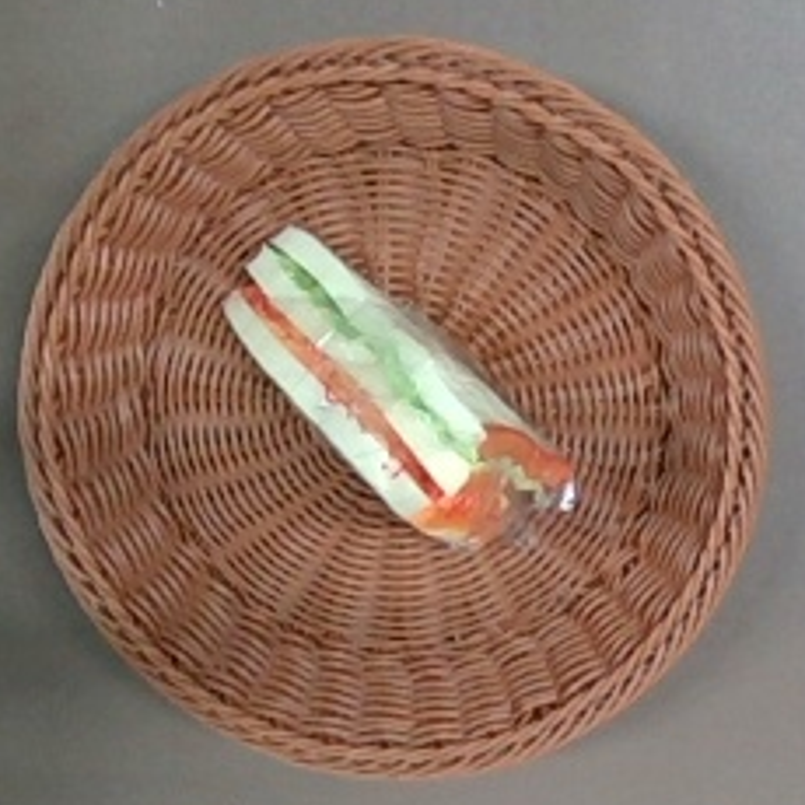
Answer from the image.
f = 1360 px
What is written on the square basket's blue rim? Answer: The basket is round with a reddish-brown rim, and no writing can be seen on it.
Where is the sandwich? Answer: The sandwich is in the wicker basket.
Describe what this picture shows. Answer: A sandwich in clear wrapping lies in a round, reddish-brown woven basket on a plain grey surface, seen from above.
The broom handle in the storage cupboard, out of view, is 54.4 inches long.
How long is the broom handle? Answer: 54.4 inches
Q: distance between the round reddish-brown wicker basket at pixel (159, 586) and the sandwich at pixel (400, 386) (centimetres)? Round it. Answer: 16 cm
